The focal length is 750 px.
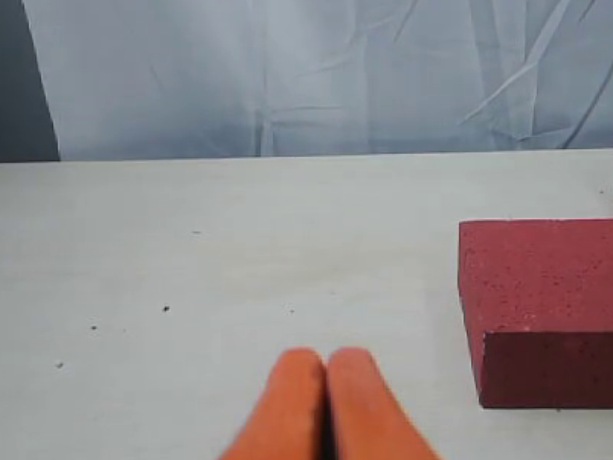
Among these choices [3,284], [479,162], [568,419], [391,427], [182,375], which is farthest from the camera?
[479,162]

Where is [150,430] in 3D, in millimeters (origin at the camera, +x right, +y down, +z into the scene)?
(-82, 105, 399)

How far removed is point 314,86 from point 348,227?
0.681ft

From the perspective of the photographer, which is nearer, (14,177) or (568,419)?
(568,419)

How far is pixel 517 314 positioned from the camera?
38.4 centimetres

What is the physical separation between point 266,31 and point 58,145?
9.99 inches

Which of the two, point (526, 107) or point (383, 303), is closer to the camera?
point (383, 303)

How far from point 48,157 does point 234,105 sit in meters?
0.214

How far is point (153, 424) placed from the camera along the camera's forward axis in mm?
403

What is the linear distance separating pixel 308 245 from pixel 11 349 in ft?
0.697

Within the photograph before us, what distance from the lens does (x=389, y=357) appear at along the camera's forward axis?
1.442ft

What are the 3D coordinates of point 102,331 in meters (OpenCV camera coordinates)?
(-0.128, 0.064, 0.479)

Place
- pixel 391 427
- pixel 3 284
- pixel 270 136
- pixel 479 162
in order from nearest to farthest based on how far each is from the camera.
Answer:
pixel 391 427 < pixel 3 284 < pixel 479 162 < pixel 270 136

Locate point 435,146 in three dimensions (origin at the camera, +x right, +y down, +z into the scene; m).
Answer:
(0.131, -0.084, 0.756)

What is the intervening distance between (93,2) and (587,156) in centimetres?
47.8

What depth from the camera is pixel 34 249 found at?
0.579m

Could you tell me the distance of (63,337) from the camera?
1.562ft

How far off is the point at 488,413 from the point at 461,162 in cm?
32.6

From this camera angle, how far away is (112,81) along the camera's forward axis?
0.748 meters

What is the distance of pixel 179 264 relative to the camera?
0.546 m

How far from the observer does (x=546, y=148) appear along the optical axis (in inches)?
29.54

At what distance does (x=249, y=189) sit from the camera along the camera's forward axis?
650 mm
